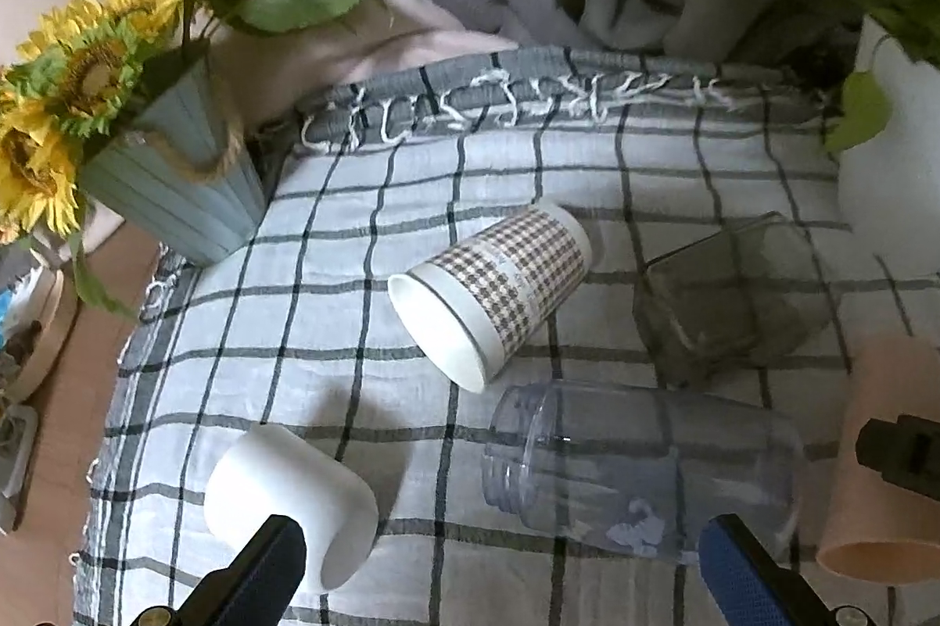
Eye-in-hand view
To fit around the patterned paper cup @ x=475, y=301, the fingers should spread 5.7 centimetres.
In camera coordinates, the patterned paper cup @ x=475, y=301 has a depth of 21.2 centimetres.
The white cup @ x=270, y=470 lies at a distance from the patterned paper cup @ x=475, y=301 of about 11.8 centimetres.
The distance between the lens and the white cup @ x=270, y=470 is 19.2 centimetres.
